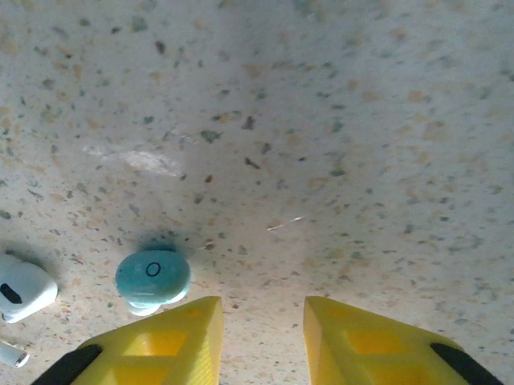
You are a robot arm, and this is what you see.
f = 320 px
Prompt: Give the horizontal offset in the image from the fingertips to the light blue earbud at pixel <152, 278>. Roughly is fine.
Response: My estimate is 3 cm left.

